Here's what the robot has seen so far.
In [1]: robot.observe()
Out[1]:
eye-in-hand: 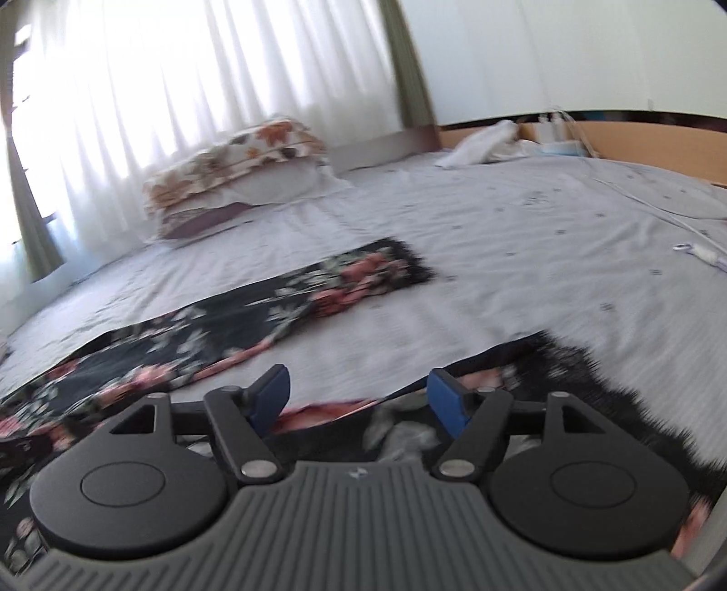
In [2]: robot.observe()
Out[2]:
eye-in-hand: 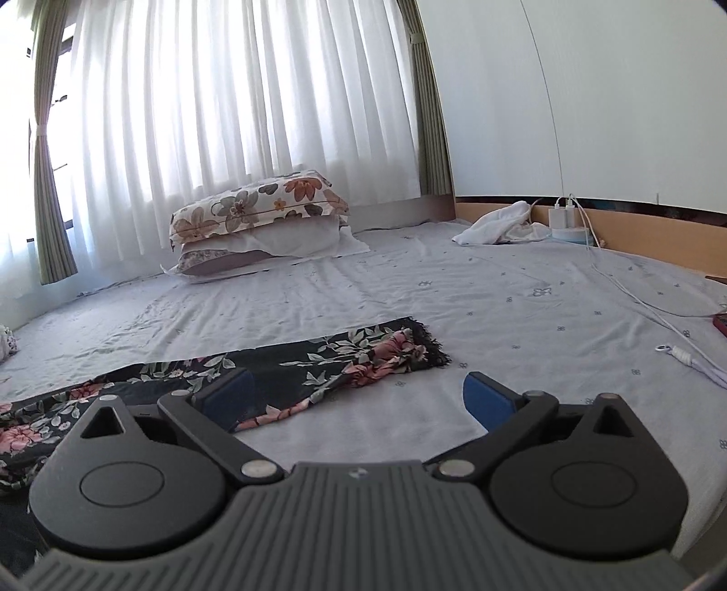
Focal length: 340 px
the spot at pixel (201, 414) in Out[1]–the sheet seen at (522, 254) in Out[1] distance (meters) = 0.37
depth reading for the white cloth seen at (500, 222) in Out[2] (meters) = 1.03
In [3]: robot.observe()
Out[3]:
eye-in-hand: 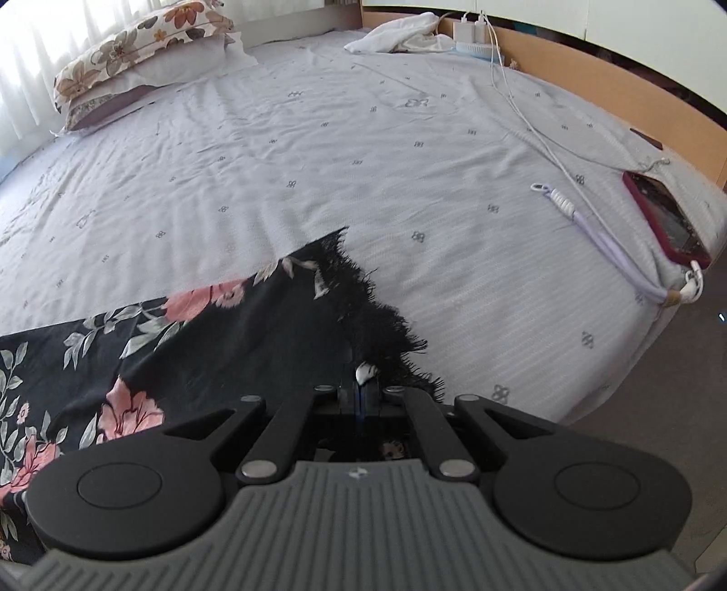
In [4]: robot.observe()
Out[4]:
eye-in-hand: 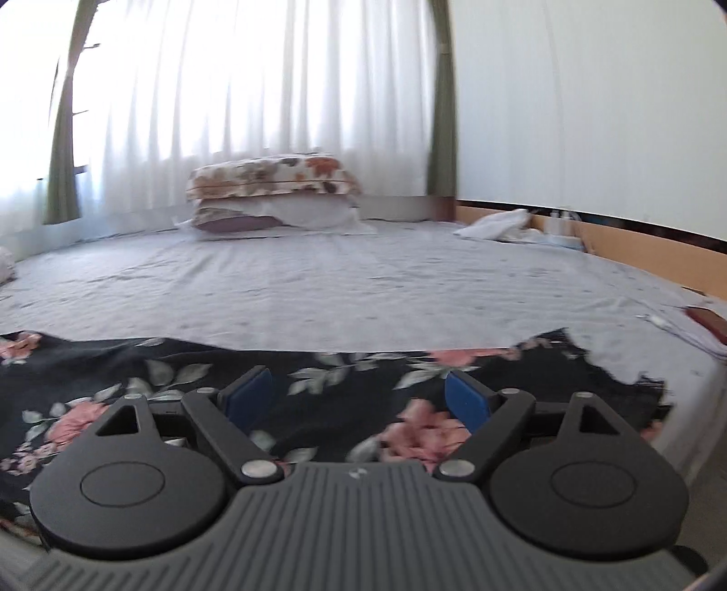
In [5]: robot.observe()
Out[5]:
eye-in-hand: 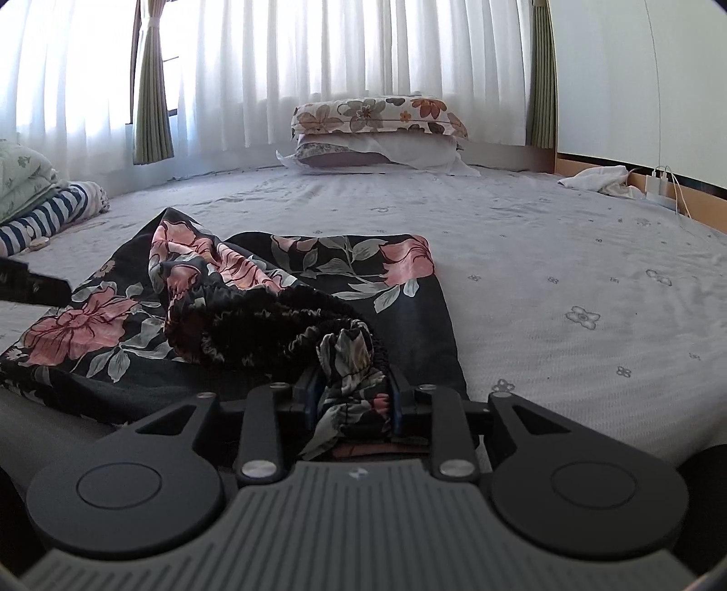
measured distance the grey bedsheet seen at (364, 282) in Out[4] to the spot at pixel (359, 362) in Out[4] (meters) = 0.34
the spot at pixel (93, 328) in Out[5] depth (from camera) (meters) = 0.17
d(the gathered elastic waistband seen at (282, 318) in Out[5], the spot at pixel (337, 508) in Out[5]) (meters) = 0.10
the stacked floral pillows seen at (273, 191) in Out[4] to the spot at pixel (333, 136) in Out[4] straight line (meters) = 0.65
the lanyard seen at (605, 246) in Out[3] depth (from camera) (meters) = 0.25
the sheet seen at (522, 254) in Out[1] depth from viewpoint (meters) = 0.36
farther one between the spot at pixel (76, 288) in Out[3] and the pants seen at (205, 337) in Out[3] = spot at pixel (76, 288) in Out[3]
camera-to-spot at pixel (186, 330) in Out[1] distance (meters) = 0.41
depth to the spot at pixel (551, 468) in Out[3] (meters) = 0.05
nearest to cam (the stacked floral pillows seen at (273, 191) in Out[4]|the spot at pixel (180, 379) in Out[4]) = spot at pixel (180, 379) in Out[4]
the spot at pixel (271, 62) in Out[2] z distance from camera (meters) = 1.46
